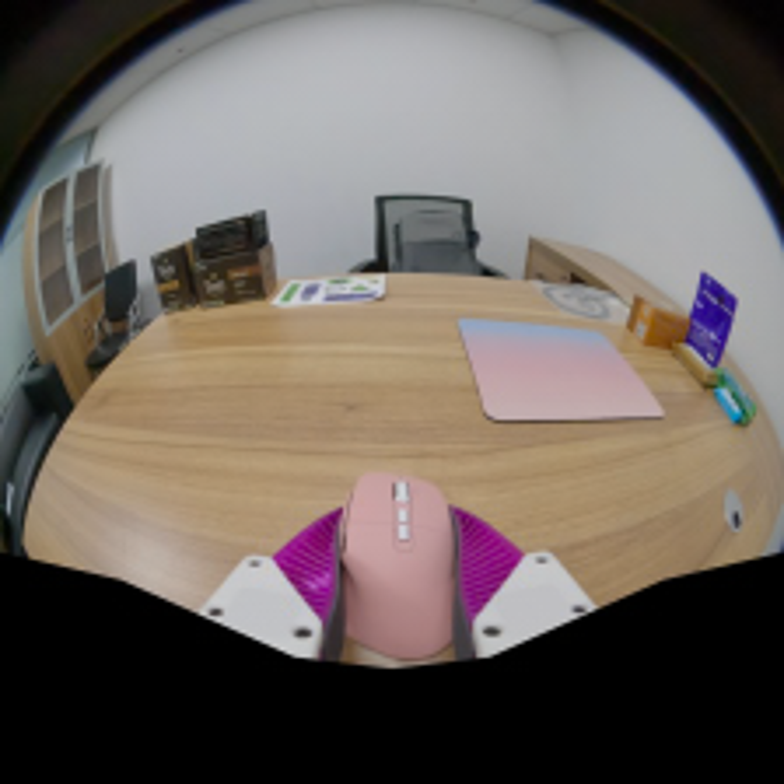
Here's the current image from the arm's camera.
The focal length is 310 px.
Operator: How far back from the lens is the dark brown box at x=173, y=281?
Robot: about 19.1 inches
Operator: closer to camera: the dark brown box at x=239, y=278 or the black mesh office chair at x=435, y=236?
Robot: the dark brown box
